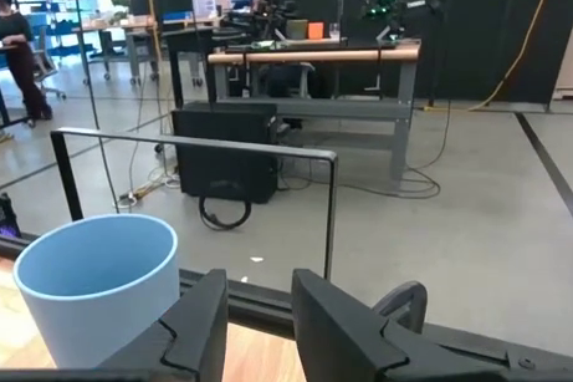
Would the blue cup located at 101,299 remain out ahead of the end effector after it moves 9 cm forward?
no
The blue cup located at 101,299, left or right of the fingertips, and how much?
left 6.4 cm
